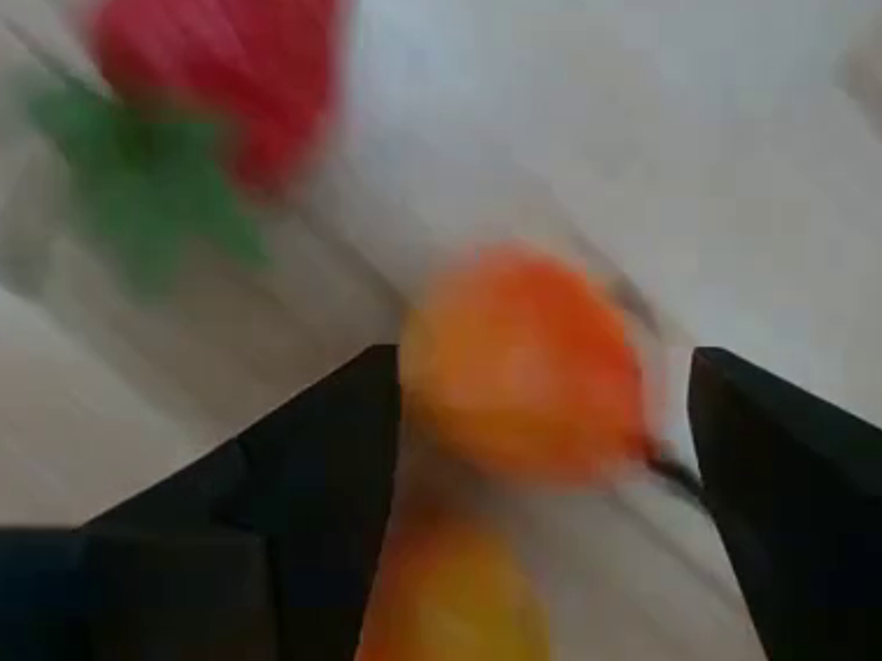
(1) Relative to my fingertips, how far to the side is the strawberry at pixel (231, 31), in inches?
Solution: left by 1.6 inches
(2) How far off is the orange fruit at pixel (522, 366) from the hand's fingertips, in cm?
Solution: around 0.8 centimeters
